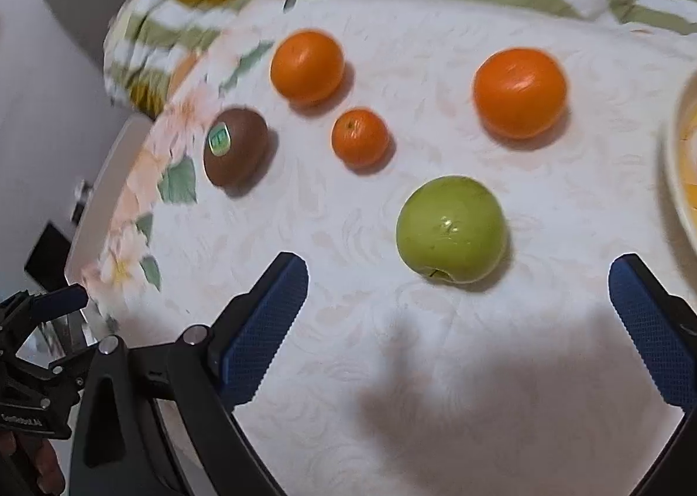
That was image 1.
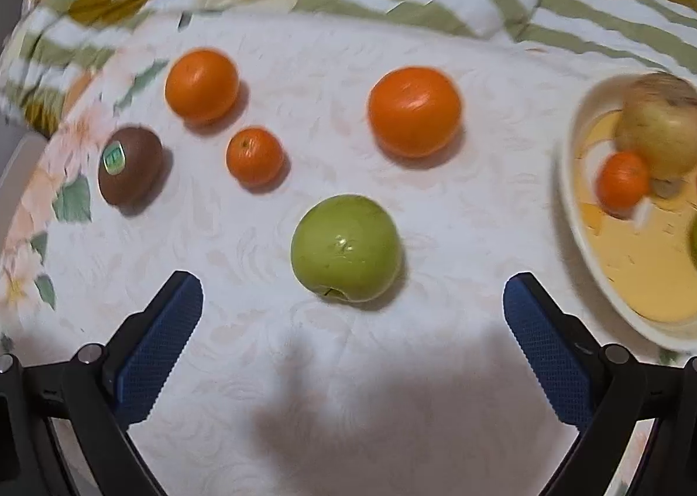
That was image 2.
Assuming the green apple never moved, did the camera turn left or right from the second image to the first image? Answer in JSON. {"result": "left"}
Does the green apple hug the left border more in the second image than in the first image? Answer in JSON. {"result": "yes"}
